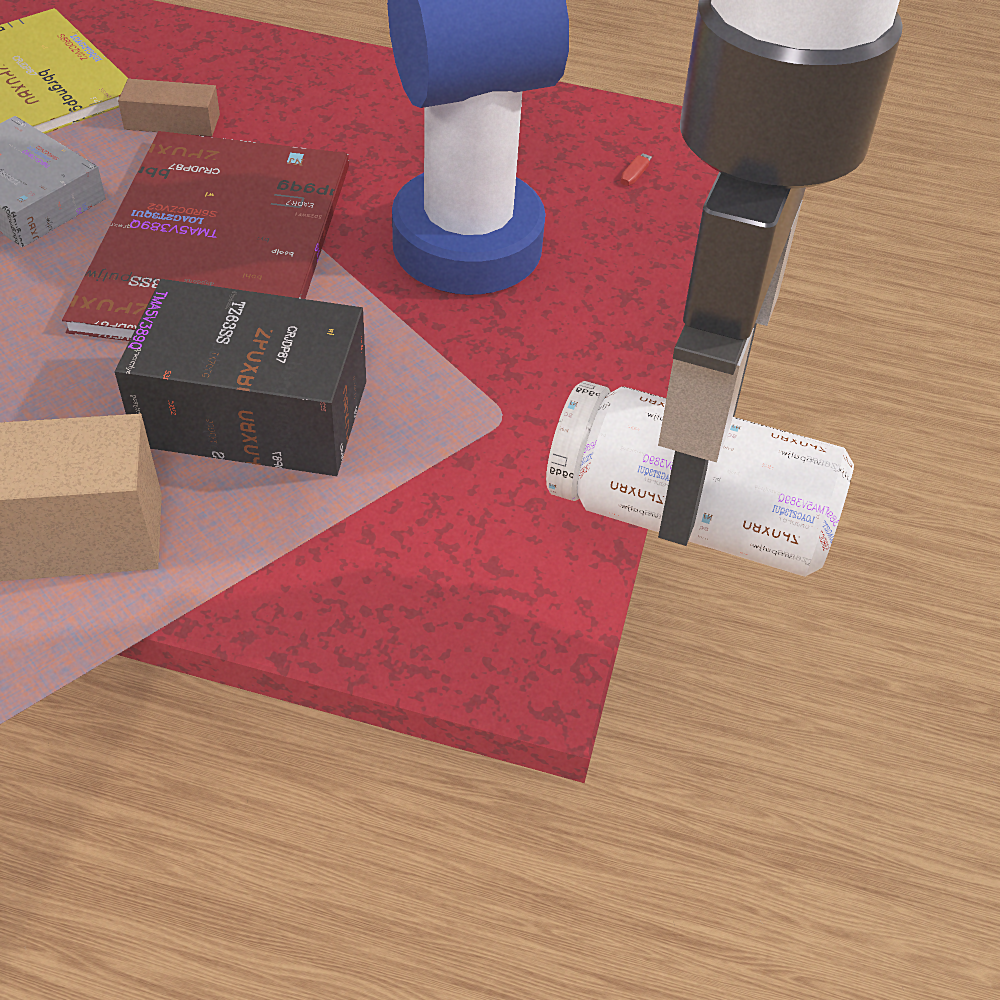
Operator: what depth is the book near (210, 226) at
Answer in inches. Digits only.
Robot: 31.6
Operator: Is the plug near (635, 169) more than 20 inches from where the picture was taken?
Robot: yes
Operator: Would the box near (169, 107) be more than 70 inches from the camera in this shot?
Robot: no
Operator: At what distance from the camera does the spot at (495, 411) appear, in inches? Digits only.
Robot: 28.6
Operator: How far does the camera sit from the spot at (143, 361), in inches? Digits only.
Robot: 25.6
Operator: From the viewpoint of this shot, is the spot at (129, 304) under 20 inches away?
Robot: no
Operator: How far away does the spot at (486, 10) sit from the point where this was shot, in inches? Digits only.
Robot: 25.9
